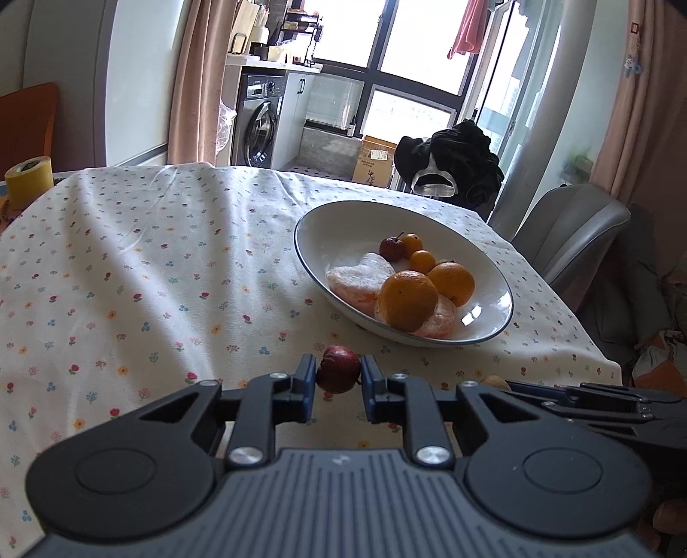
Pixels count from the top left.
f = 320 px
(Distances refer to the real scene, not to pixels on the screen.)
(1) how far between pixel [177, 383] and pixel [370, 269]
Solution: 17.4 centimetres
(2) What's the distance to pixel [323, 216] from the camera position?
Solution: 30.3 centimetres
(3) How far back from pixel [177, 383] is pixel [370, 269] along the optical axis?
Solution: 10.7 centimetres
